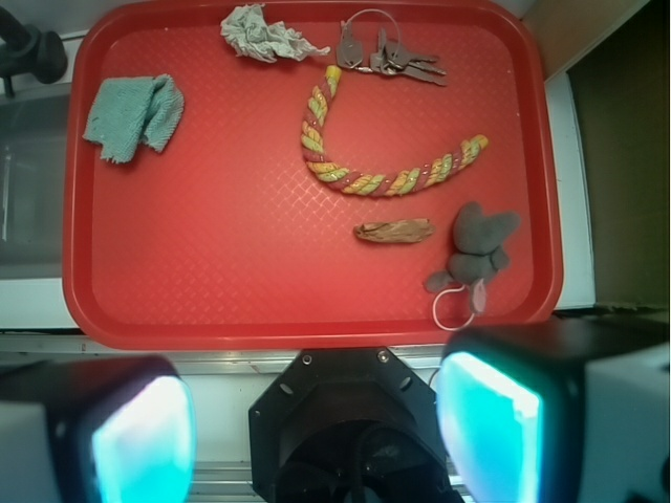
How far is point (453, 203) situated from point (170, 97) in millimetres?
248

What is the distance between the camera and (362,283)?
0.918ft

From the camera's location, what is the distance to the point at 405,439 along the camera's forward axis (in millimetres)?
188

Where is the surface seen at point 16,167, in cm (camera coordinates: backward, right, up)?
(-28.8, -27.3, 8.1)

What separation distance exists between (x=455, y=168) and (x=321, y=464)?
232 millimetres

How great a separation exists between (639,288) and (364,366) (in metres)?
0.229

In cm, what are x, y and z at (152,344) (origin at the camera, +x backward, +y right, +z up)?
(-26.5, -12.9, -6.8)

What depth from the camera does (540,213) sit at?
283mm

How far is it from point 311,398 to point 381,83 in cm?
26.2

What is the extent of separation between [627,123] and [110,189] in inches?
16.85

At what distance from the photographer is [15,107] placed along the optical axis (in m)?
0.292

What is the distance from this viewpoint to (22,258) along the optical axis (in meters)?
0.283

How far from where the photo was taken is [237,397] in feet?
0.910

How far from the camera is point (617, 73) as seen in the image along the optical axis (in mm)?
253

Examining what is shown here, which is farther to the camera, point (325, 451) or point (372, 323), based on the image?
point (372, 323)

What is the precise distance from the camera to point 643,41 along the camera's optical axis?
8.67 inches

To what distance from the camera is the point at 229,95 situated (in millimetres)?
290

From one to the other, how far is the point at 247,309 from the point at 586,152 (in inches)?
13.15

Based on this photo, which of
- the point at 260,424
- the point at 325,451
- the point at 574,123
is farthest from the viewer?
the point at 574,123

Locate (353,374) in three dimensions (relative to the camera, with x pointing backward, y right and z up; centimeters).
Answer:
(-26.1, 2.7, -8.9)

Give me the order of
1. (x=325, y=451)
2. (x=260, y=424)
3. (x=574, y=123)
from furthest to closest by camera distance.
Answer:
(x=574, y=123)
(x=260, y=424)
(x=325, y=451)

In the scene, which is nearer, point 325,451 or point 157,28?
point 325,451

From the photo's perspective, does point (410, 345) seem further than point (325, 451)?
Yes
